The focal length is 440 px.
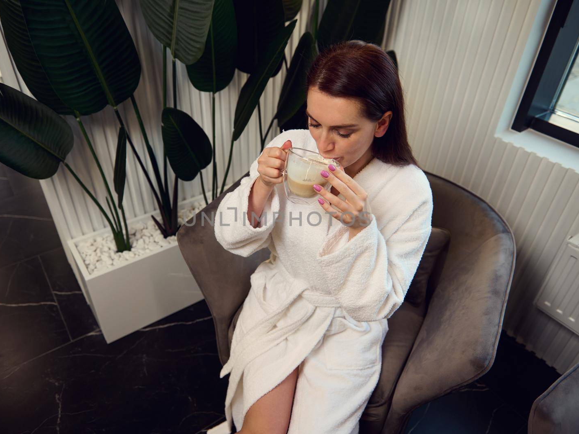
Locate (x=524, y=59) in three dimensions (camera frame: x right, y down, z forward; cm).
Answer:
(77, -52, 146)

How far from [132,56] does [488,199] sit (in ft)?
4.45

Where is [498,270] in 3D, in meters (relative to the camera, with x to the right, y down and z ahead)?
(0.57, 0.15, 1.21)

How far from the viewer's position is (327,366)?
1.18m

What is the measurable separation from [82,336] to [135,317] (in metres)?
0.24

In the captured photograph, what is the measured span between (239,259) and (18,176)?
2.16 m

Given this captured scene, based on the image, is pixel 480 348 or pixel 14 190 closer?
pixel 480 348

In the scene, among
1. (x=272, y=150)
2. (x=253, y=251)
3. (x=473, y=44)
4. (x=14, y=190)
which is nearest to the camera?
(x=272, y=150)

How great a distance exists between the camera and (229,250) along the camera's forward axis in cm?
123

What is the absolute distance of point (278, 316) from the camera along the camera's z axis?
1244mm

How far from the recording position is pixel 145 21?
4.71ft

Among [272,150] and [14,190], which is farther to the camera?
[14,190]

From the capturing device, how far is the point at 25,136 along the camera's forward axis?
4.23ft

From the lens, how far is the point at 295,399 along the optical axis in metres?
1.18

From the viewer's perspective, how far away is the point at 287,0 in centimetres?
158

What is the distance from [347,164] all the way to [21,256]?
1.91 metres

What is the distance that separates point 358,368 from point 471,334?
30 cm

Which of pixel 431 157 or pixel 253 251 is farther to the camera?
pixel 431 157

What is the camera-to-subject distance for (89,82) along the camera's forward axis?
4.14 feet

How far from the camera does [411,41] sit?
69.8 inches

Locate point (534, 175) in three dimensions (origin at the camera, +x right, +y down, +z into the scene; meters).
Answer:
(0.83, -0.14, 1.51)

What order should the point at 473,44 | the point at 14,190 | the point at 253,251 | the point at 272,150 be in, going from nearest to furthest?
1. the point at 272,150
2. the point at 253,251
3. the point at 473,44
4. the point at 14,190

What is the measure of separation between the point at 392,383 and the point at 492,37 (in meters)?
1.17
